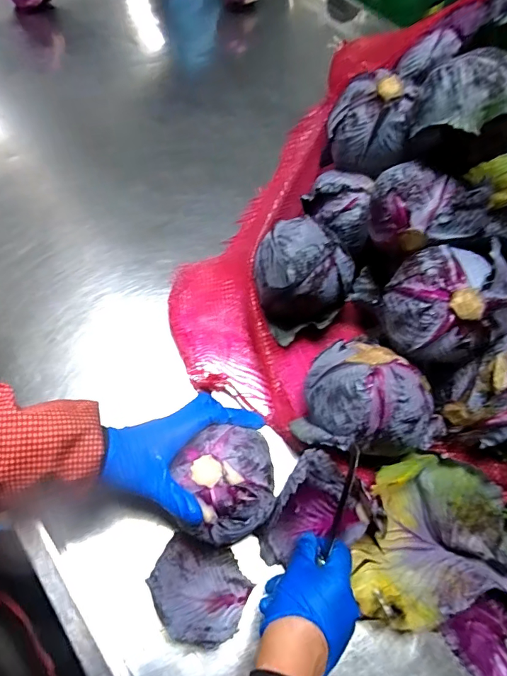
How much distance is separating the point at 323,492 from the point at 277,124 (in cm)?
64.9

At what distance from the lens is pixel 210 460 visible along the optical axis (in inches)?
15.07

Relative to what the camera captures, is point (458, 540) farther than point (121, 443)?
Yes

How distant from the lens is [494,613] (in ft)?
1.385

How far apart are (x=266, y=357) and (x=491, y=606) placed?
342 mm

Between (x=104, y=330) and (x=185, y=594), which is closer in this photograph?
(x=185, y=594)

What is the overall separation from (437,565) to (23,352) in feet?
1.772

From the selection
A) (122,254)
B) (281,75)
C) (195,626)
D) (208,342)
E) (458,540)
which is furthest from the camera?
(281,75)

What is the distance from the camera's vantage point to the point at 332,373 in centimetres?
45.0

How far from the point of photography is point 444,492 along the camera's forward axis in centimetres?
43.7

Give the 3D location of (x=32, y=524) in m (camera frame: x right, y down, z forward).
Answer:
(-0.214, 0.180, 0.410)

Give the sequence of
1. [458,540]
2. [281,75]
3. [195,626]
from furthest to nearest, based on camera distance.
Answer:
[281,75] > [458,540] > [195,626]

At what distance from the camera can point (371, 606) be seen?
1.287 ft

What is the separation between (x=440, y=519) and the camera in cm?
43.8

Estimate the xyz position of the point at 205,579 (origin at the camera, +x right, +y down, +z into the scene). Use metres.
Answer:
(-0.048, 0.243, 0.428)

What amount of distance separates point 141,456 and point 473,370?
355 mm

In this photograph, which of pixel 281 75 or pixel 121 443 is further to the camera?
pixel 281 75

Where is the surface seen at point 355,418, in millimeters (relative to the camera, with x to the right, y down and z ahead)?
(103, 81, 428)

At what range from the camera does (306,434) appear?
46.5 centimetres

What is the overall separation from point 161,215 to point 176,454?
16.14 inches

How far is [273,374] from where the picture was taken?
0.507 m

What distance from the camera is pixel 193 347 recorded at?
53.8 centimetres

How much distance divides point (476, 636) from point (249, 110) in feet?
2.822
